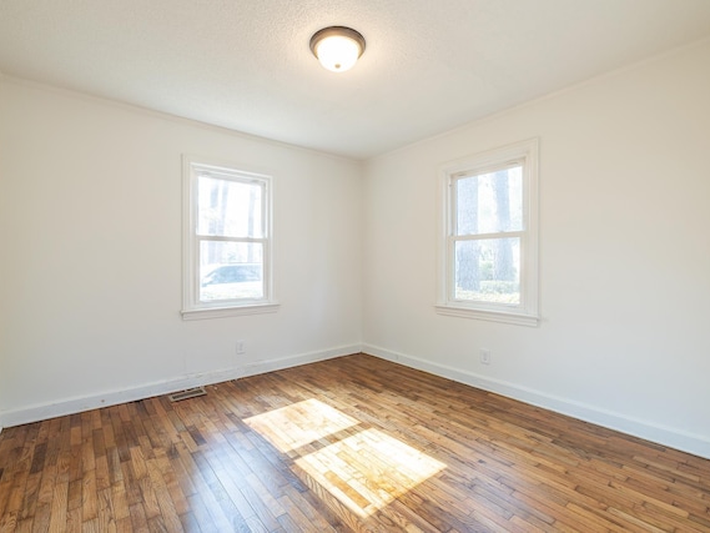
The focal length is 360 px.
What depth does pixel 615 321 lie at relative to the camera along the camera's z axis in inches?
104

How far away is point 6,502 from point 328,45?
9.75 feet

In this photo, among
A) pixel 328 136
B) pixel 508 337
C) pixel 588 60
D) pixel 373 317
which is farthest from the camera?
pixel 373 317

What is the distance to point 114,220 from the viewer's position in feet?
9.79

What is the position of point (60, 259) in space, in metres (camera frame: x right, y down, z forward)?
(-2.30, -0.06, 2.76)

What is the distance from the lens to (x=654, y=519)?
1.72 m

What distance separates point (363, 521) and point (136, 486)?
123 cm

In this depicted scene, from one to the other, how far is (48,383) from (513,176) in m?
4.19

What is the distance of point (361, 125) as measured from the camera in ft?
11.6

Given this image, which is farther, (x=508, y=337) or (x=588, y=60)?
(x=508, y=337)

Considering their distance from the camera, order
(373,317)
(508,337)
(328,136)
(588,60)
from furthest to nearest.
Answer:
(373,317), (328,136), (508,337), (588,60)

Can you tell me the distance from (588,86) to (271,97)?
2.43 meters

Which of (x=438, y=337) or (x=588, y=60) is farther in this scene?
(x=438, y=337)

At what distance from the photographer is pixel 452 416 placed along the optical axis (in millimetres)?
2831

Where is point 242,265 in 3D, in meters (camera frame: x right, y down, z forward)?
(-1.20, -0.01, 3.83)

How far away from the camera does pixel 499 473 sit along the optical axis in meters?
2.07

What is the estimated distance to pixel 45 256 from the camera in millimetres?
2700

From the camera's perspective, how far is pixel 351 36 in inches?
82.2

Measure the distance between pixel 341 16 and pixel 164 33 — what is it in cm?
106

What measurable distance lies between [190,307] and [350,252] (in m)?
2.06

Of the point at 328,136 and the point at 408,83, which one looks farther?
the point at 328,136

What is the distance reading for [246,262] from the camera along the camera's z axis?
12.7 ft

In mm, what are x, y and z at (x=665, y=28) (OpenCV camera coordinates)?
(1807, -1388, 2137)
